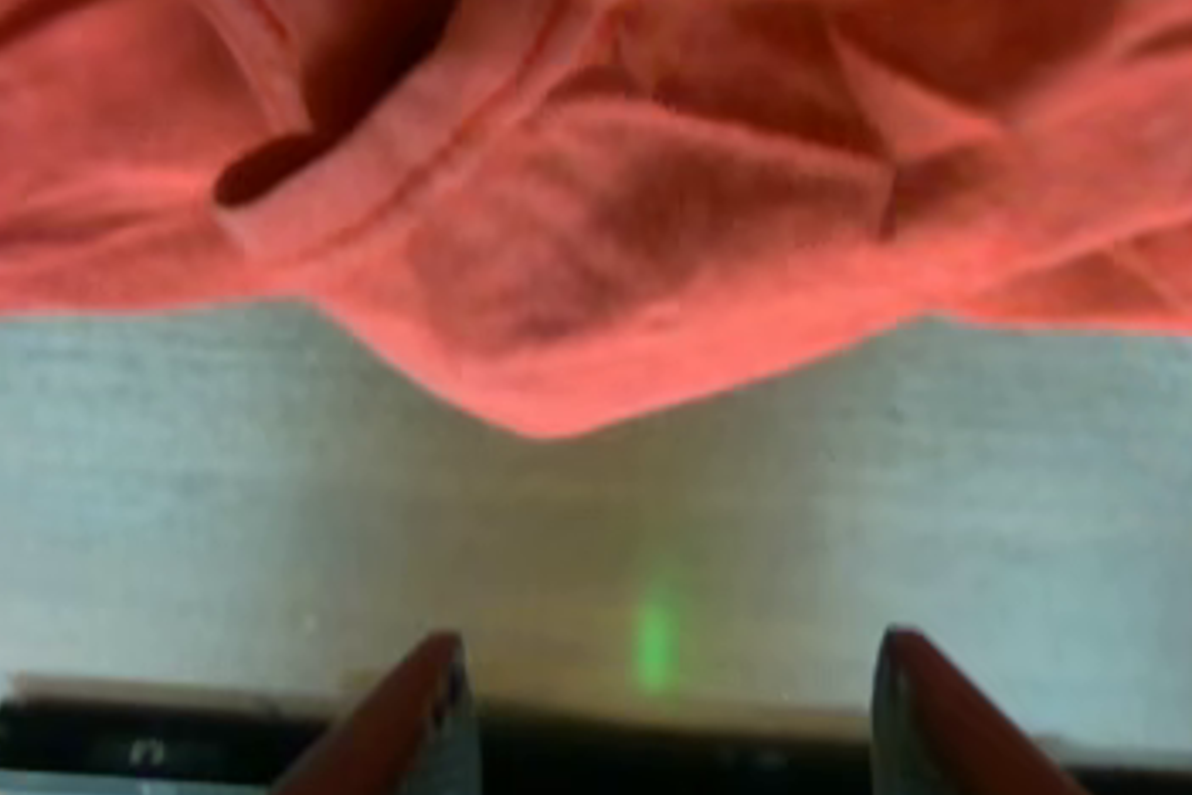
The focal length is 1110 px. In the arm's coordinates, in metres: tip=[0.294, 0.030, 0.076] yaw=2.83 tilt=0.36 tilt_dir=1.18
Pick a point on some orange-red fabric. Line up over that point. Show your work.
Orange-red fabric: at (653, 28)
Going straight down, the gripper lands at: (690, 289)
Gap right in the picture ≈ -0.004 m
Gap up in the picture ≈ 0.027 m
Picture right, in the arm's axes = (cos(yaw), sin(yaw)) = (cos(2.83), sin(2.83)) = (-0.952, 0.307)
Picture up, in the arm's axes = (-sin(yaw), cos(yaw)) = (-0.307, -0.952)
Move = gap right × picture right + gap up × picture up = -0.004 × (-0.952, 0.307) + 0.027 × (-0.307, -0.952) = (-0.004, -0.027) m
New position = tip + move = (0.294, 0.030) + (-0.004, -0.027) = (0.290, 0.003) m
Distance to move = √((-0.004)² + (-0.027)²) = 0.027 m
Lined up to begin with (within 0.02 m)? 0.027 ≥ 0.02, so no
